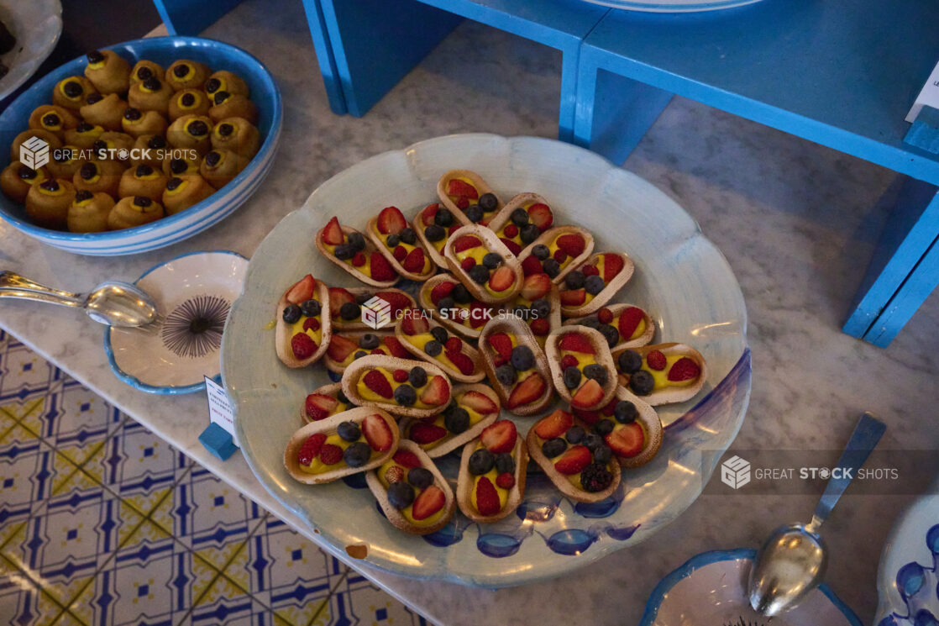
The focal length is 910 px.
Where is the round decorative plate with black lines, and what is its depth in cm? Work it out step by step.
Position in the image: (180, 323)
Edge pixels: (138, 387), (226, 252)
Apparent span = √((226 − 138)² + (387 − 252)²) = 161 px
Physical span ≈ 16.0 cm
Depth = focal length × physical span ÷ apparent span = 910 × 16.0 ÷ 161 = 90.4 cm
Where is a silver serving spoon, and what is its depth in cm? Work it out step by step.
Position in the image: (804, 543)
Edge pixels: (761, 614), (875, 418)
Apparent span = √((875 − 761)² + (614 − 418)²) = 227 px
Physical span ≈ 17.4 cm
Depth = focal length × physical span ÷ apparent span = 910 × 17.4 ÷ 227 = 69.8 cm
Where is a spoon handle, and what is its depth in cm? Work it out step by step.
Position in the image: (848, 465)
Edge pixels: (810, 531), (875, 418)
Apparent span = √((875 − 810)² + (531 − 418)²) = 130 px
Physical span ≈ 11.3 cm
Depth = focal length × physical span ÷ apparent span = 910 × 11.3 ÷ 130 = 79.1 cm
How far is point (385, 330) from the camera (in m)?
0.815
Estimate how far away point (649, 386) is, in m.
0.738
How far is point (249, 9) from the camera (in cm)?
122.7
